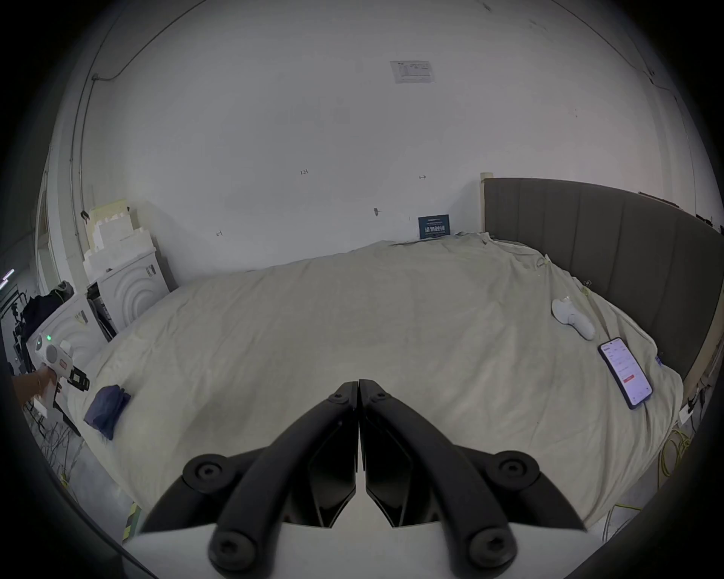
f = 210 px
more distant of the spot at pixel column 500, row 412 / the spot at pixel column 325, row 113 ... spot at pixel column 325, row 113
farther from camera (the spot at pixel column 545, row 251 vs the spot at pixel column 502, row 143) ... spot at pixel column 502, row 143
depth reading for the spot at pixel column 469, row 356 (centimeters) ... 34.1
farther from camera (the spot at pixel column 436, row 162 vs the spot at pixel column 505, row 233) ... spot at pixel column 436, row 162
